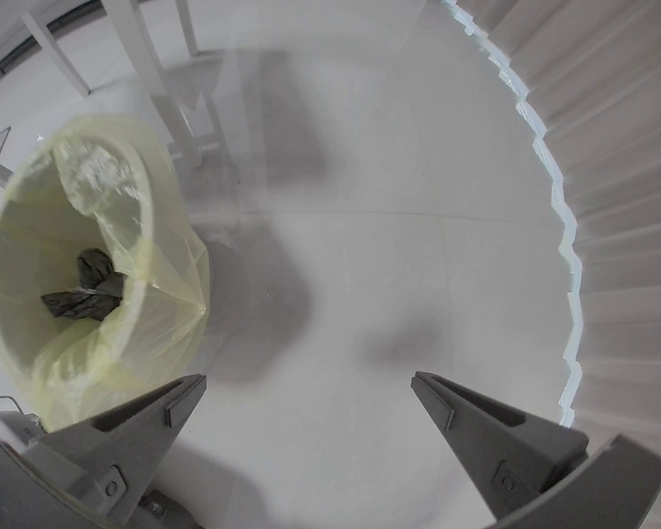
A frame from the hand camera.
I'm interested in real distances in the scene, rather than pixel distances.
The Euclidean distance from the spot at pixel <338, 141> to the spot at pixel <215, 388> measures 20 in.
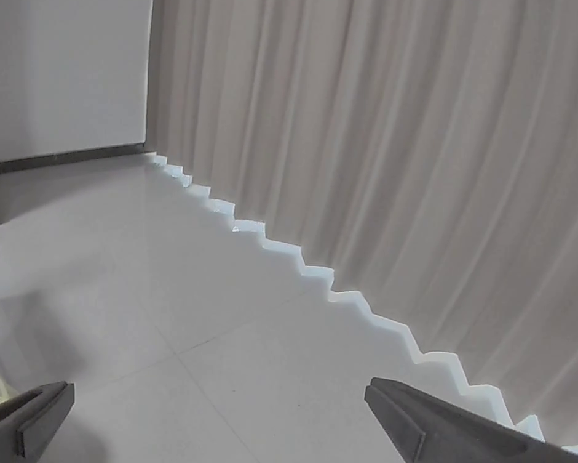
The Euclidean distance from the spot at pixel <280, 163> to the spot at pixel <34, 252> measures 44 in.
